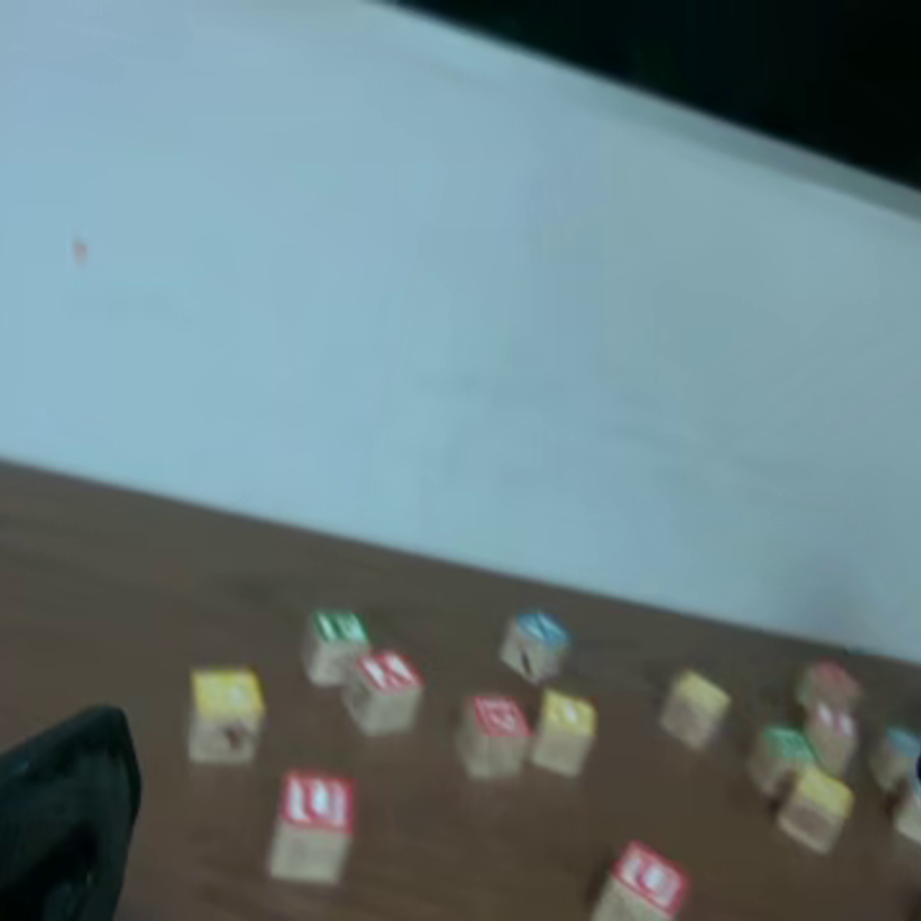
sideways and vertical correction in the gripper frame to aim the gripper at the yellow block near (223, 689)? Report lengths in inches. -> Left 5.8 in, down 8.3 in.
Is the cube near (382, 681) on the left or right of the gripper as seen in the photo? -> Left.
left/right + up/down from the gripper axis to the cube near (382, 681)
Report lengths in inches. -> Left 3.0 in, down 9.3 in.
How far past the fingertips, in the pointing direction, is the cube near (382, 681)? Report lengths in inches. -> 11.2 in.
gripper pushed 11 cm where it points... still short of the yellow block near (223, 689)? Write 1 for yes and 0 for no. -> 1
